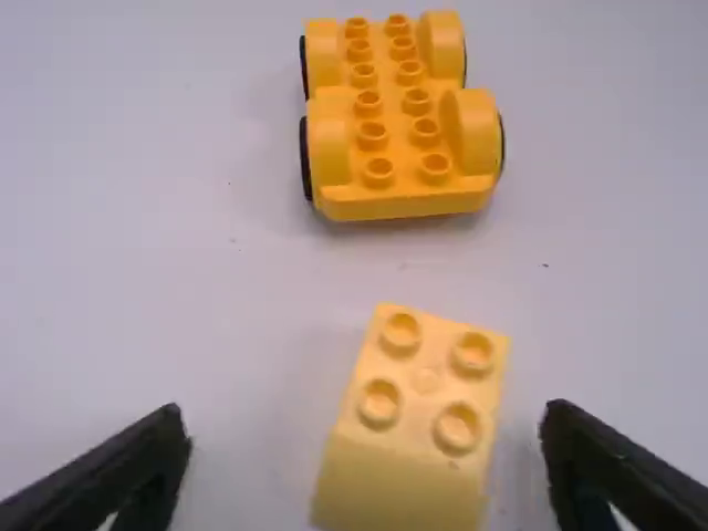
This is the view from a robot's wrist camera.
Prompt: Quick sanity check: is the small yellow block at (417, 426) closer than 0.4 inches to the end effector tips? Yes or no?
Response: no

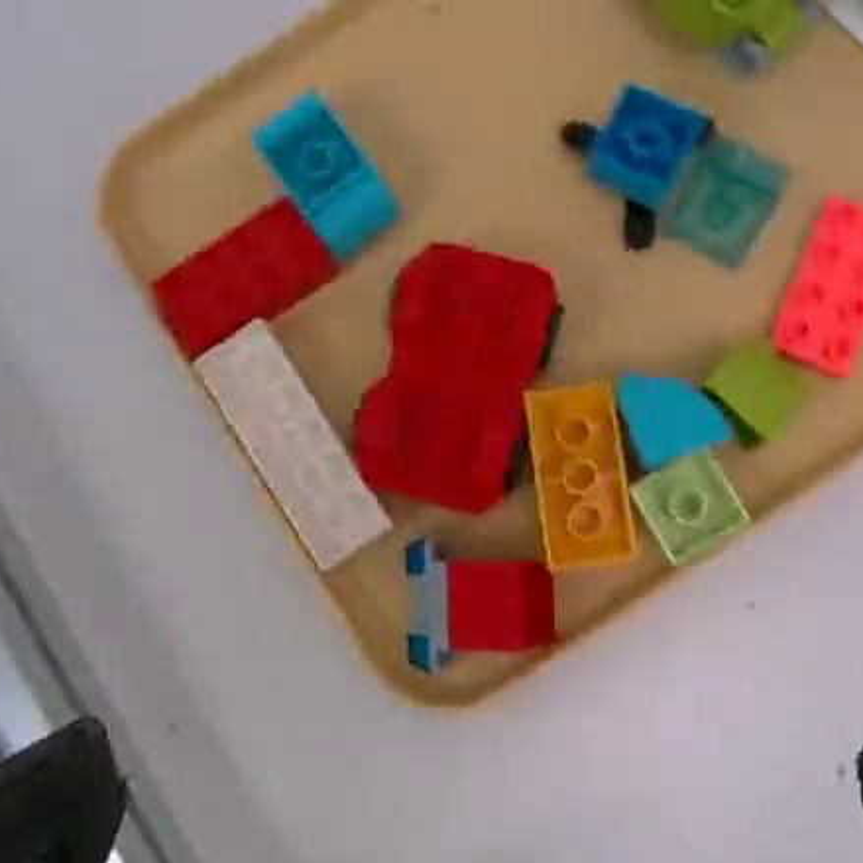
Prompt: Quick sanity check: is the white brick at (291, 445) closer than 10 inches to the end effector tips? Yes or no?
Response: yes

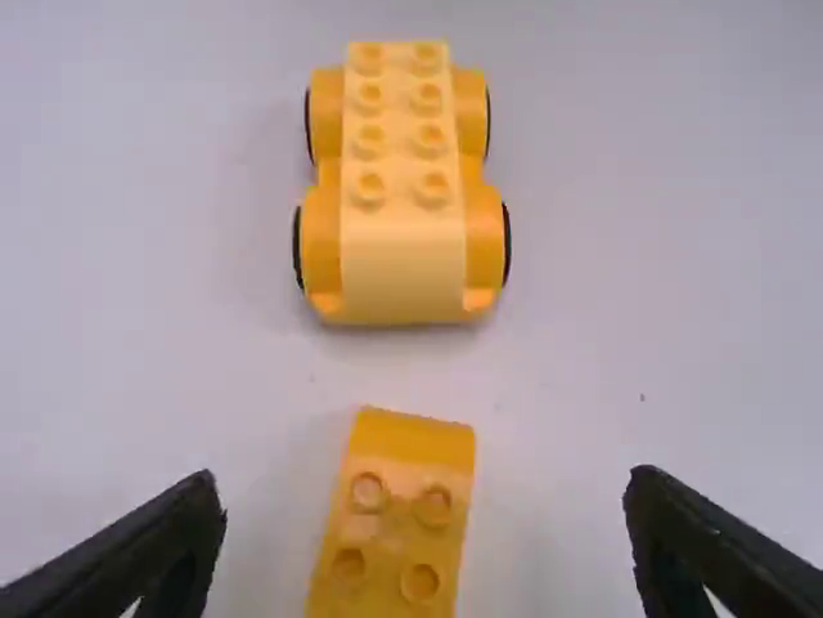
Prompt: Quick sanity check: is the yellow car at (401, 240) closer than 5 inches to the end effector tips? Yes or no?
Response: yes

